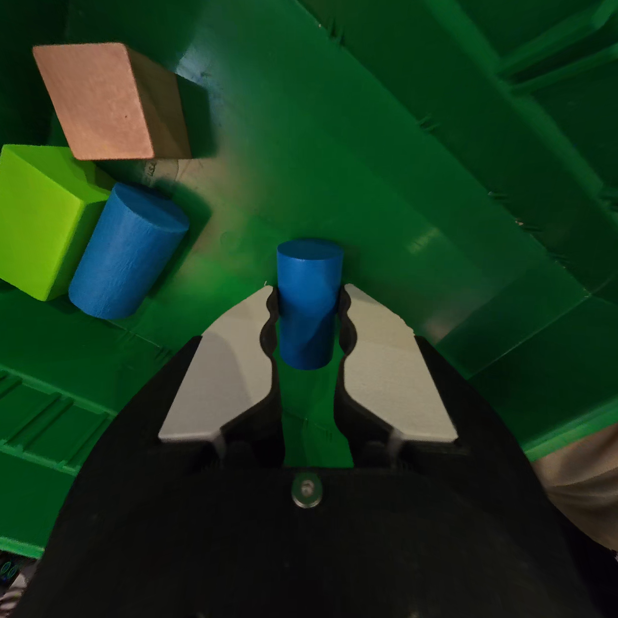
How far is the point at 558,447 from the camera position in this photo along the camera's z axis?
0.13m

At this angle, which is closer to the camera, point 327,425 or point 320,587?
point 320,587

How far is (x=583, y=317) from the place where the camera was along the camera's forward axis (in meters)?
0.14

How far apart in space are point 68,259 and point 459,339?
20.8cm

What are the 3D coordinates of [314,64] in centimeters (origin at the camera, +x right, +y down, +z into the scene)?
(0.2, -9.4, 9.9)

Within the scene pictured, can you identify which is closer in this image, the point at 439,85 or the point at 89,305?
the point at 439,85

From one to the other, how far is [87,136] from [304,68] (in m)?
0.08

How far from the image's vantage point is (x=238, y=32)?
0.314ft

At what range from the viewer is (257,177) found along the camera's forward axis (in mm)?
119

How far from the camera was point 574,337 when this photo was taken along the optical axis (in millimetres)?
134

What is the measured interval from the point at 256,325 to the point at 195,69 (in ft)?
0.34

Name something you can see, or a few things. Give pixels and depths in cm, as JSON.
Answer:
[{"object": "small blue cylinder", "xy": [307, 301], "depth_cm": 11.5}, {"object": "lime green block", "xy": [40, 220], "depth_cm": 10.4}, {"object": "green bin", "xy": [384, 167], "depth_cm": 11.5}, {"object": "tan wooden block", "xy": [103, 100], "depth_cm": 8.3}]

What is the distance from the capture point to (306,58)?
98 millimetres

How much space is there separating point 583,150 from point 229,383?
0.368ft

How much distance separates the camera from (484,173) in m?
0.11

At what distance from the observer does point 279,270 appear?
0.384ft

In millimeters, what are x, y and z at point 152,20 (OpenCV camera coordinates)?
(-57, -106, 95)

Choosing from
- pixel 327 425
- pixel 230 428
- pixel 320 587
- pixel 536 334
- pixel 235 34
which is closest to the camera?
pixel 320 587
